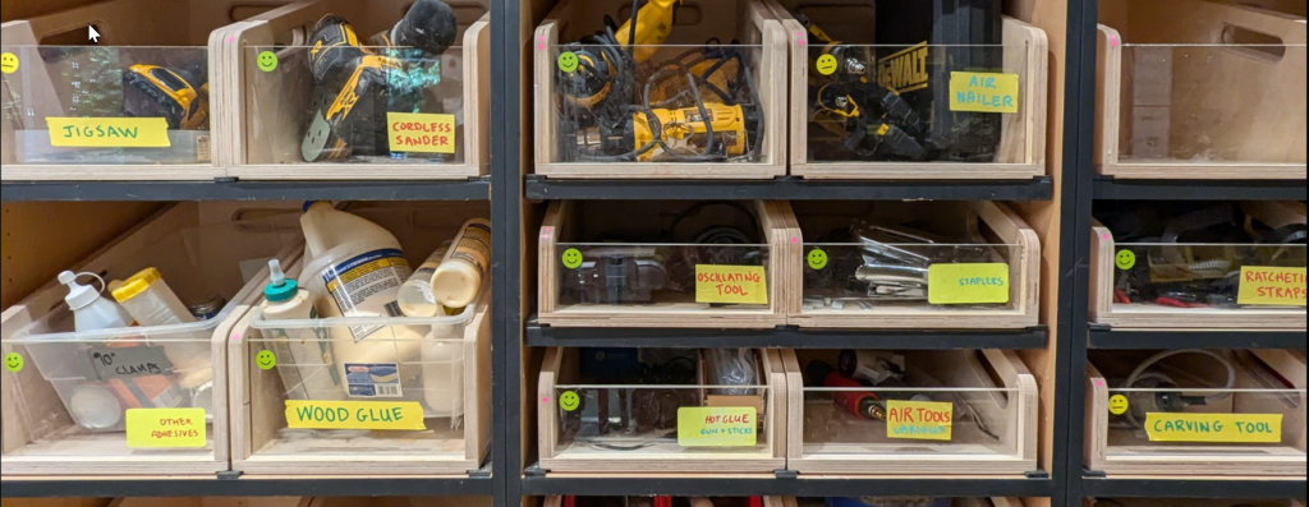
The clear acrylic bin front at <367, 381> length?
around 0.9ft
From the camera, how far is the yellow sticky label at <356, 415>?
around 5.2ft
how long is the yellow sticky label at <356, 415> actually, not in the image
around 0.6ft
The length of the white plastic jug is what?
around 0.9ft
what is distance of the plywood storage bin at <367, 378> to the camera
around 5.2ft
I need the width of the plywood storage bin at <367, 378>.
around 1.0ft
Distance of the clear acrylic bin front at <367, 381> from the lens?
around 5.2ft
